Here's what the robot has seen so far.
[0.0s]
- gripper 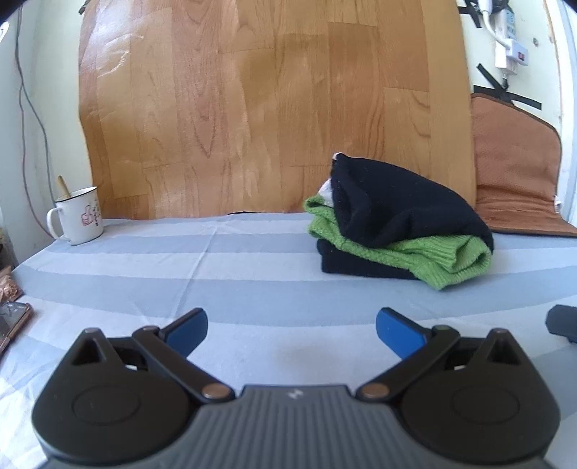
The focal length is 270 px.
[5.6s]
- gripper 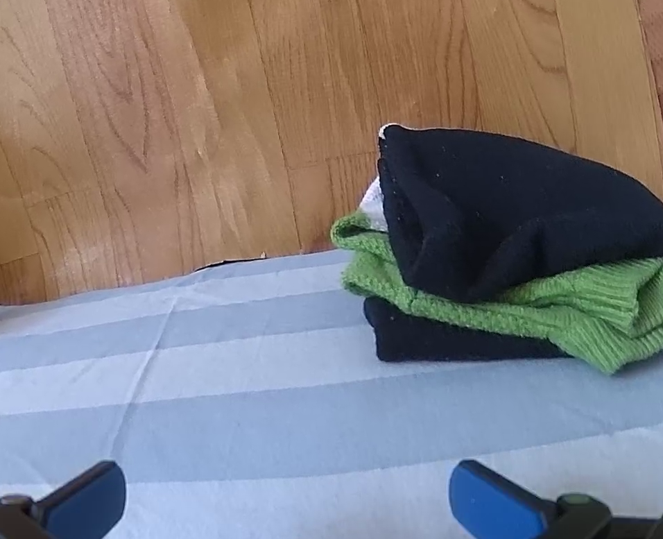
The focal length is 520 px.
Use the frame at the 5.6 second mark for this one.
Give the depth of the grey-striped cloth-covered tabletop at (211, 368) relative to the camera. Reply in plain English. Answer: Its depth is about 27.9 cm.
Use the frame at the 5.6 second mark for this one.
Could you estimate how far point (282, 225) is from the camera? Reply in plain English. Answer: The depth is 46.6 cm.
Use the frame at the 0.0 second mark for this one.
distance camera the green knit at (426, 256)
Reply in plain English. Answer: 23.3 cm or so.
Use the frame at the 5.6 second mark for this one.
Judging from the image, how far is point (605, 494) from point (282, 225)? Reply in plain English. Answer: It's about 36.4 cm.
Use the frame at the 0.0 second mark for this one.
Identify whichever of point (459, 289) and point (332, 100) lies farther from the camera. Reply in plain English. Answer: Point (332, 100) is the farther one.
